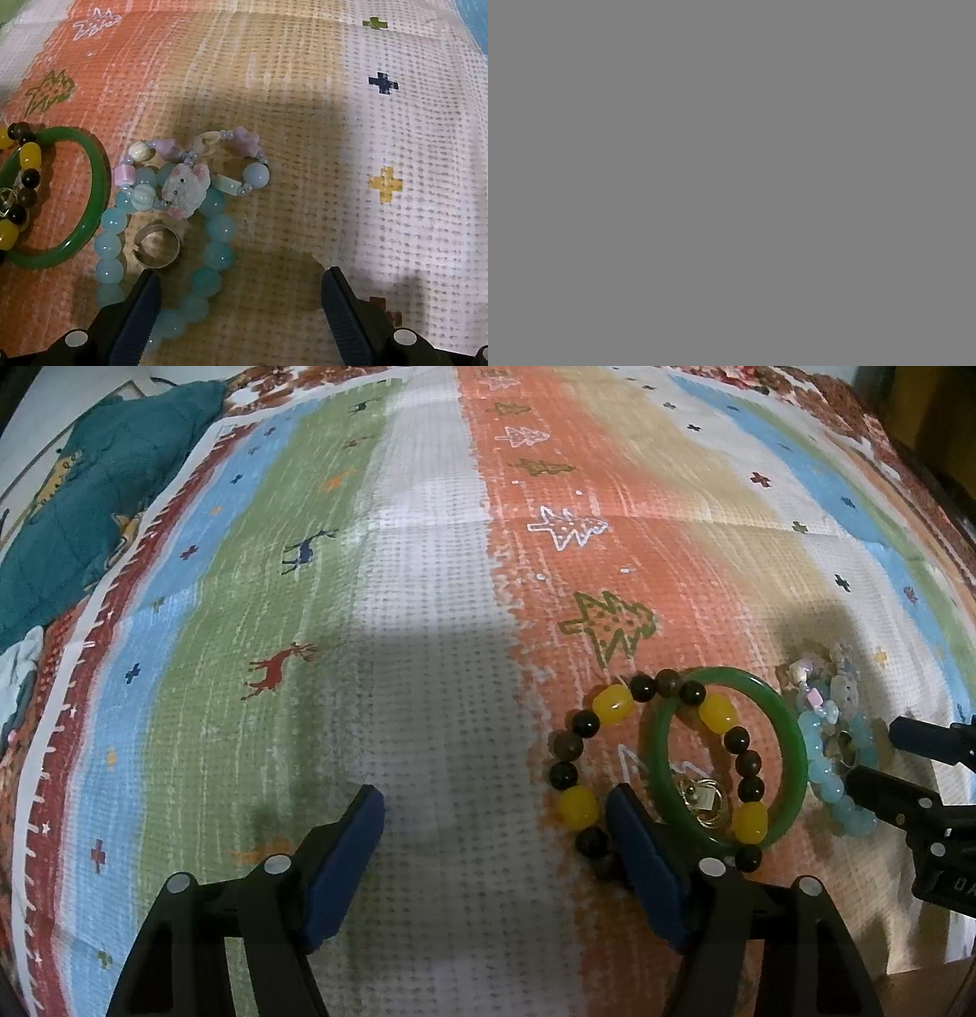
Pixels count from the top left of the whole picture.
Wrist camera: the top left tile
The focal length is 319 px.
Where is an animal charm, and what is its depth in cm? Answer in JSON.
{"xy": [188, 184], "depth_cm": 11.8}
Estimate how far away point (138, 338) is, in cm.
8.8
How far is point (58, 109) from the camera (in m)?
0.155
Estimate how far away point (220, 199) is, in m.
0.126
